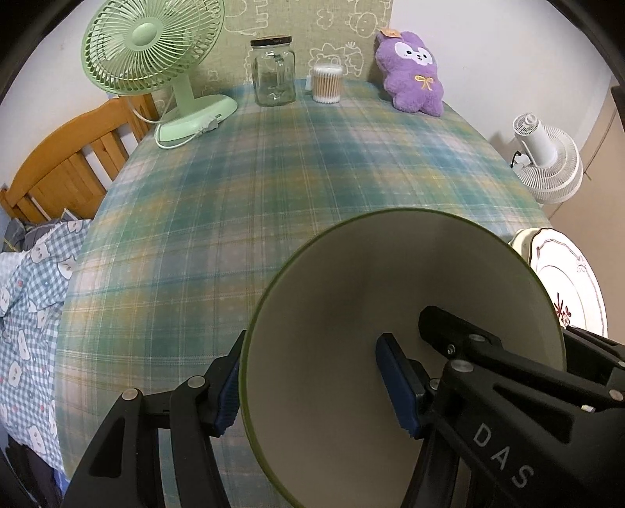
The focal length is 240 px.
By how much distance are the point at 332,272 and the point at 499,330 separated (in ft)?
0.285

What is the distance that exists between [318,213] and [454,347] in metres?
0.177

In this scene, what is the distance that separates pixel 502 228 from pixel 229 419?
325 millimetres

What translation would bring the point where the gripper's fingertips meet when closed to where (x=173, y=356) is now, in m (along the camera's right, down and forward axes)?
(-0.111, 0.031, 0.027)

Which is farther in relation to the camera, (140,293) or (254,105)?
(254,105)

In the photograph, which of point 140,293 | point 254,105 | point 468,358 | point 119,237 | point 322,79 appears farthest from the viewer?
point 254,105

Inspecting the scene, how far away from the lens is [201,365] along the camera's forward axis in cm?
15.5

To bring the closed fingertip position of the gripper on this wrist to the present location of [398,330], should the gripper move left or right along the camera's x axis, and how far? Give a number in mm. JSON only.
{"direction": "right", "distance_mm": 43}

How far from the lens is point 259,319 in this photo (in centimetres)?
7.5

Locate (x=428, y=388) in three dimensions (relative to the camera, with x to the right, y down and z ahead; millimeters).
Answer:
(39, 40, 70)

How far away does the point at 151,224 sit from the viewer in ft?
0.728

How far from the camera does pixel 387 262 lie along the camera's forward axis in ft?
0.338

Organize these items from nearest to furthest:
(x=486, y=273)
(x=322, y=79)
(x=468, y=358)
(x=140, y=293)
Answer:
(x=468, y=358), (x=486, y=273), (x=140, y=293), (x=322, y=79)

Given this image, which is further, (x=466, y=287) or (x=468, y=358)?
(x=466, y=287)

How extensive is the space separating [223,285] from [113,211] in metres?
0.227

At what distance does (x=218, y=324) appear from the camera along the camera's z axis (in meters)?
0.172

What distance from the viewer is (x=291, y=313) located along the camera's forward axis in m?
0.085

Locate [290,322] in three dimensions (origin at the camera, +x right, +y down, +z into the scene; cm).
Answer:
(-0.9, 1.8, 8.5)

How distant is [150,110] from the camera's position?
0.372 m

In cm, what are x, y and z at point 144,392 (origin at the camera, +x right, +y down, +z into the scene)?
(-13.8, 9.7, 14.0)

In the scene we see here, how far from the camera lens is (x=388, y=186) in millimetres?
249

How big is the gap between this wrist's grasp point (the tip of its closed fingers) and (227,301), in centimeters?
8.6

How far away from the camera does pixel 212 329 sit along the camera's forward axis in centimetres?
17.0

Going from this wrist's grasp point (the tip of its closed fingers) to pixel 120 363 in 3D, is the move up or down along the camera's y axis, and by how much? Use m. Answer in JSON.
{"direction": "down", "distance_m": 0.045}

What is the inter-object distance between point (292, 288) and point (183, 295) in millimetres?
144

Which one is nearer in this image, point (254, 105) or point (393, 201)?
point (393, 201)

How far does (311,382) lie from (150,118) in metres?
0.639
